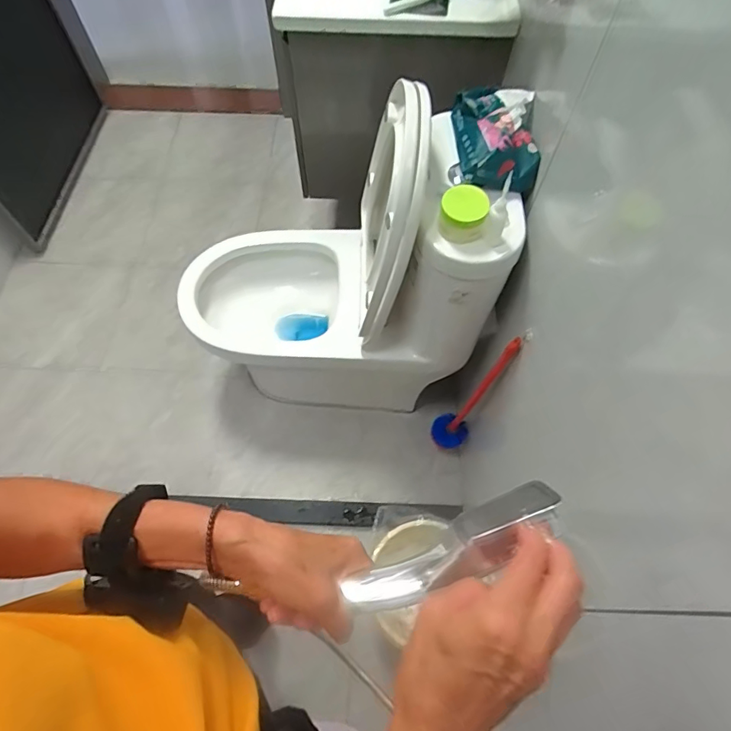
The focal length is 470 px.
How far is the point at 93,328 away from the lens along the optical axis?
1513mm

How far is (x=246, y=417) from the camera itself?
4.588 feet

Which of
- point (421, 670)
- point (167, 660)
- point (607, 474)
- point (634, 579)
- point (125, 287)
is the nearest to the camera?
point (421, 670)

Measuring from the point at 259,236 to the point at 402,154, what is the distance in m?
0.569

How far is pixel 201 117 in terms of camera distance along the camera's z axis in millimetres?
2020

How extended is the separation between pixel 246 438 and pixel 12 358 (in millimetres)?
780

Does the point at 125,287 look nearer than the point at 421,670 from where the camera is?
No

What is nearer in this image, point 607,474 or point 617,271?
point 617,271

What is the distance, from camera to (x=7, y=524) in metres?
0.293

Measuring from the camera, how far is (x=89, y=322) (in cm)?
151.6

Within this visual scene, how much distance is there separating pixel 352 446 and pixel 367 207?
0.661m

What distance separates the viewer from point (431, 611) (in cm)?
27.1

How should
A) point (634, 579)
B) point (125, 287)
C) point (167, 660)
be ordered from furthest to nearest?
point (125, 287) → point (634, 579) → point (167, 660)

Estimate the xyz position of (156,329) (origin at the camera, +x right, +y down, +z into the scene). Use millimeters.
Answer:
(-669, -116, 1516)

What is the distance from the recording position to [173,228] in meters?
1.711

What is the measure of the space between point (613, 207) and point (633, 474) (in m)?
0.884

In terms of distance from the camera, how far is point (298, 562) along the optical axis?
12.41 inches

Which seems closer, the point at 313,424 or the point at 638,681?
the point at 638,681

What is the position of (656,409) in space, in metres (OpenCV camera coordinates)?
(0.797, 0.121, 1.296)

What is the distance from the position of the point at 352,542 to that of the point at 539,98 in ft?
2.634

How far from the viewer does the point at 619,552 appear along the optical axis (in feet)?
4.256

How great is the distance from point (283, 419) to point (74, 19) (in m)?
1.695

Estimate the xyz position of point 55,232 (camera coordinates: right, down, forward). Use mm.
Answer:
(-1086, -466, 1661)
